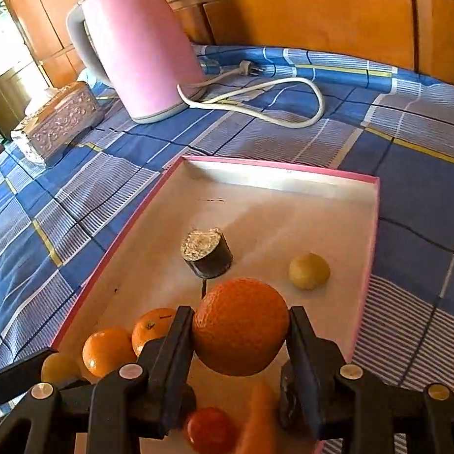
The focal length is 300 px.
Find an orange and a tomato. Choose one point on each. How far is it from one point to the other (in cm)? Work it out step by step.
Orange: at (239, 325), depth ≈ 10.0 cm
Tomato: at (212, 435), depth ≈ 13.4 cm
Difference in the image plane ≈ 7.6 cm
Depth difference = 13.4 − 10.0 = 3.4 cm
Straight-line distance = √(difference in the image plane² + depth difference²) = √(7.6² + 3.4²) = 8.3 cm
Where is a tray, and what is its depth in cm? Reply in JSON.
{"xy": [275, 212], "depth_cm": 25.2}
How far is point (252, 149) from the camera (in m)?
0.323
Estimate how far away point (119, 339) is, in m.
0.178
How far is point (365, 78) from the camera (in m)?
0.372
